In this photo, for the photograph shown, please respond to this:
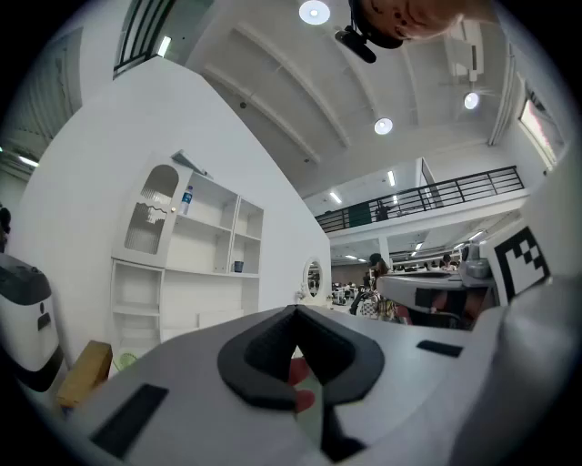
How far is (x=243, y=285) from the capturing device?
3.910ft

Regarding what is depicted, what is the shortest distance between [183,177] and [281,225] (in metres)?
1.237

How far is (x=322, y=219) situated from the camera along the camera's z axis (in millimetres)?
5397

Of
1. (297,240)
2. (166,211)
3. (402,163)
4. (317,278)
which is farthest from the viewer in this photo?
(402,163)

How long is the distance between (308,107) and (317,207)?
13.987 ft

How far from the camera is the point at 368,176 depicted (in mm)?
5096

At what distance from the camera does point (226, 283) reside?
43.37 inches

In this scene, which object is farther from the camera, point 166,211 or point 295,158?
point 295,158

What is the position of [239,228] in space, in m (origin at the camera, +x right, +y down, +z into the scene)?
(-0.522, -0.046, 1.295)

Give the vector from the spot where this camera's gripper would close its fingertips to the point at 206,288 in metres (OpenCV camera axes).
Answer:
(-0.700, 0.394, 0.847)

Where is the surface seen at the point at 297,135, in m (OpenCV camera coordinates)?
(0.195, -3.846, 4.679)

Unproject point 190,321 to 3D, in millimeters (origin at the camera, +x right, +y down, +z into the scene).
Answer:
(-772, 666, 787)

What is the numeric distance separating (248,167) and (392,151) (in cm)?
563.3

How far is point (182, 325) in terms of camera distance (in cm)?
73.3

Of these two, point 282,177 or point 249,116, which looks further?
point 249,116

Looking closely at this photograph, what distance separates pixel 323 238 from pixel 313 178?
4.164 meters

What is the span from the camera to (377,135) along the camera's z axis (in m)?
3.970

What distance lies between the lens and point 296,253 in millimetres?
1912

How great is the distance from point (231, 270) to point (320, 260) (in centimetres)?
163.2

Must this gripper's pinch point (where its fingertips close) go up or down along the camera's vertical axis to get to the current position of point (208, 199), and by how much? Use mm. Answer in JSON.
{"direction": "up", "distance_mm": 348}

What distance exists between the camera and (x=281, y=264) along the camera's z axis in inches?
64.76

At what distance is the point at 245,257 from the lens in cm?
124.1

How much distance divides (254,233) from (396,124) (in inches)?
233.94

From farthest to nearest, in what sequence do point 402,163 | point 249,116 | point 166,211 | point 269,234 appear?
point 402,163
point 249,116
point 269,234
point 166,211

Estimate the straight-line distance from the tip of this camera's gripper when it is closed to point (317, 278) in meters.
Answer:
2.412

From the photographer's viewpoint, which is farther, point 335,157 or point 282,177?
point 335,157

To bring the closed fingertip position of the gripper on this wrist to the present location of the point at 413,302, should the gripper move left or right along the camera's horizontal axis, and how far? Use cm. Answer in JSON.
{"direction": "right", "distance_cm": 10.9}
